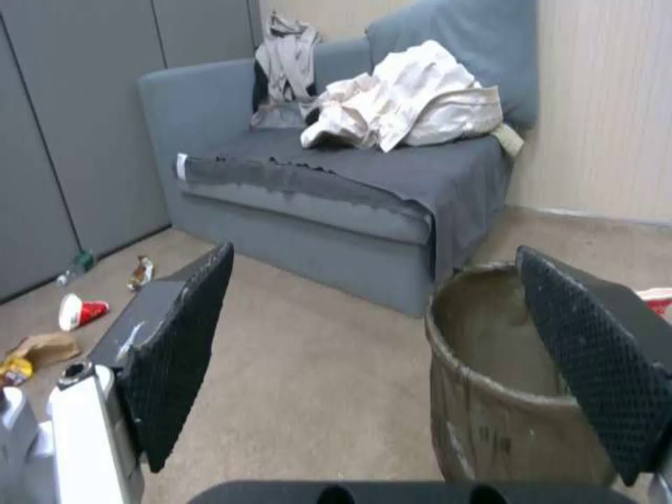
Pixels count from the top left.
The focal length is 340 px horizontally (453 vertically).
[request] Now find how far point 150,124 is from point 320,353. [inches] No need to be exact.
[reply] 48
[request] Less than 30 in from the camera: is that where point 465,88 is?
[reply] no
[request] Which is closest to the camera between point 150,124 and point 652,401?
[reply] point 652,401
